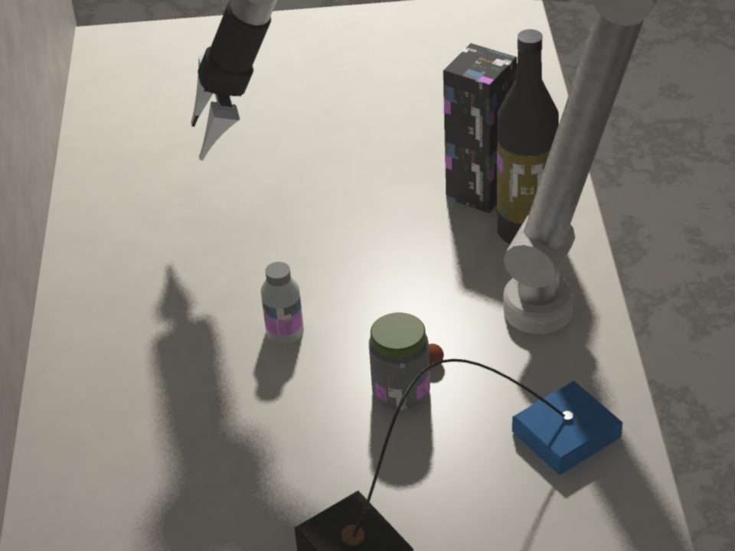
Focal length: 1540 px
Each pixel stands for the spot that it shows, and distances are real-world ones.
d(the point at x=578, y=391, the point at x=211, y=474) = 1.4 ft
the point at x=571, y=242 ↔ the point at x=374, y=371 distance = 0.9 ft
Euclidean the box located at x=475, y=123–the bottle located at x=524, y=137 = 0.3 ft
